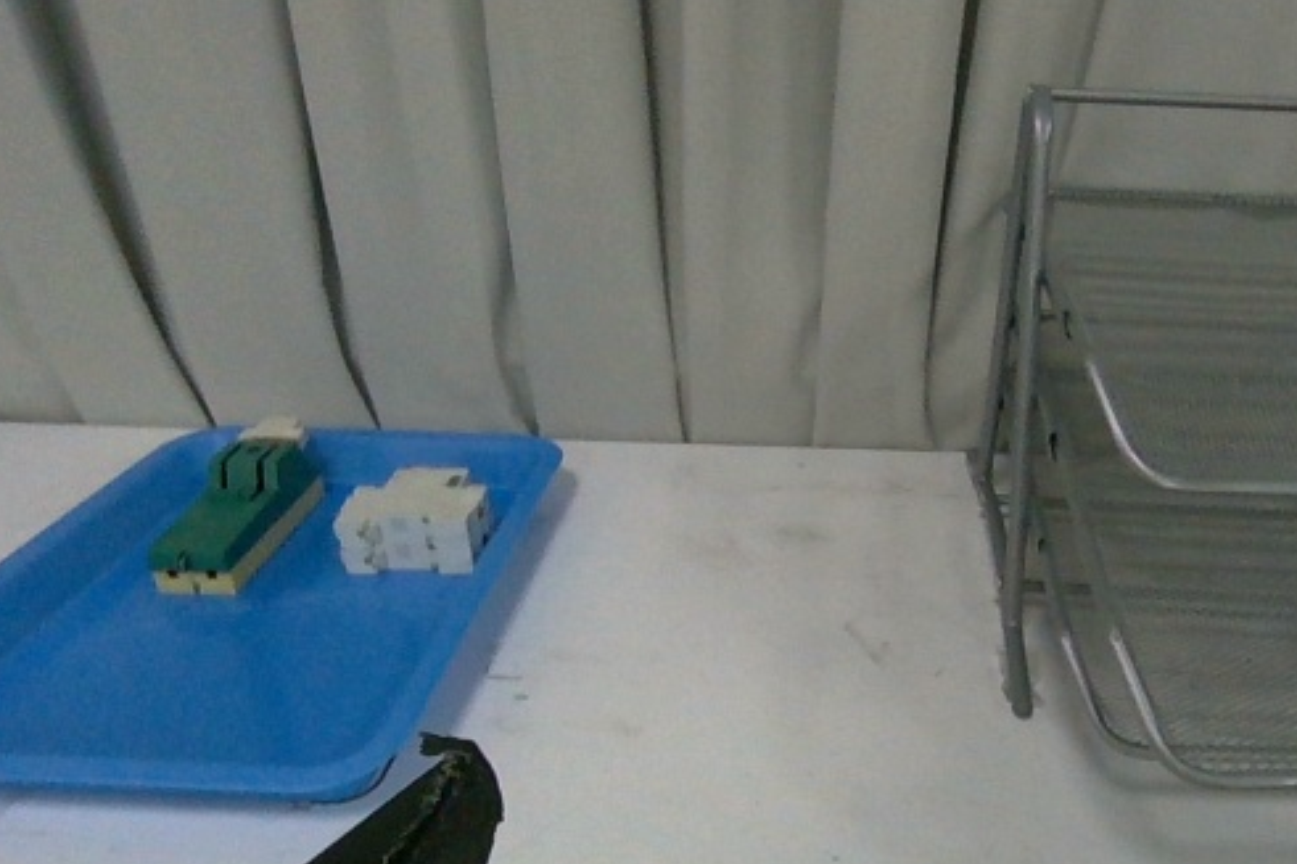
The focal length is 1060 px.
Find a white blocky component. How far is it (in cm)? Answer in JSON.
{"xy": [423, 519], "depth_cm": 58.4}
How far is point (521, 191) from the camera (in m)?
0.64
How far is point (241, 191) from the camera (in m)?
0.65
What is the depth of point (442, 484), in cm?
61.4
